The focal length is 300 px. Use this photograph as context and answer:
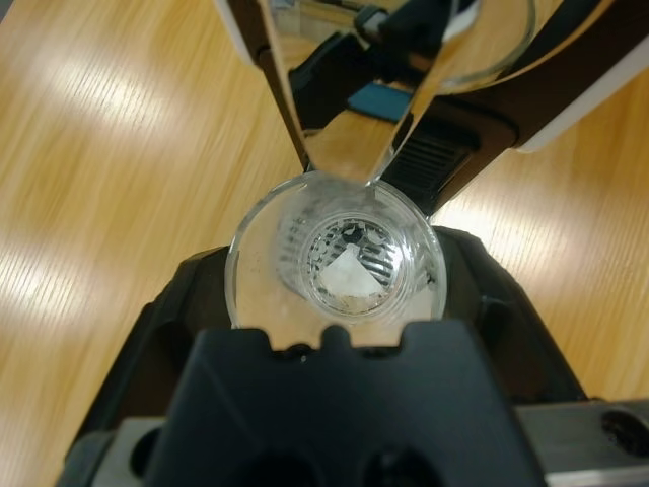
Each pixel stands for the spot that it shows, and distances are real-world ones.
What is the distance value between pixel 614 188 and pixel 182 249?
0.305 metres

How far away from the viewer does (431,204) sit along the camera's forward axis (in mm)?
168

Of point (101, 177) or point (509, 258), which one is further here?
point (101, 177)

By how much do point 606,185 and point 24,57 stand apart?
465 mm

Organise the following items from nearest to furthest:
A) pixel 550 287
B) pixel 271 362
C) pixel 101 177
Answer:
pixel 271 362, pixel 550 287, pixel 101 177

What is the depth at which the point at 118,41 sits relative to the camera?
0.234 m

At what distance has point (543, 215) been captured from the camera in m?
0.204

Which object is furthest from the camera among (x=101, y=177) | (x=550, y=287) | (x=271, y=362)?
(x=101, y=177)

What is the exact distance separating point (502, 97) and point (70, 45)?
0.332 meters

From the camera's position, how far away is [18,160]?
23.0cm

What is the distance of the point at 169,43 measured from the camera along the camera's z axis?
0.231 metres

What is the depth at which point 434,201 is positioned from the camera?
0.160 m

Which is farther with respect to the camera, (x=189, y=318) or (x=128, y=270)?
(x=128, y=270)

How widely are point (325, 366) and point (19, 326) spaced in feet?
0.950

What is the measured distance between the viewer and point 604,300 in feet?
0.646

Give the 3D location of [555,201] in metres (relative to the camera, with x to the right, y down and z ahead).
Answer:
(0.153, -0.042, 0.204)

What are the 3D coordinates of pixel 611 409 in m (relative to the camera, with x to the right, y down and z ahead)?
(0.046, 0.024, 0.048)

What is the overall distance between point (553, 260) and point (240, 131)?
236 mm

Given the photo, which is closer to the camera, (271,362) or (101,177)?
(271,362)

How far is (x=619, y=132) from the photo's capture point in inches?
8.09

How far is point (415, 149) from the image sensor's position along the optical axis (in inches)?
4.41

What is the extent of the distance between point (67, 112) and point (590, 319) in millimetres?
411

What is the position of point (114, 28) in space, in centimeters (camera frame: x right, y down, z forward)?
(-17.5, -18.8, 23.5)
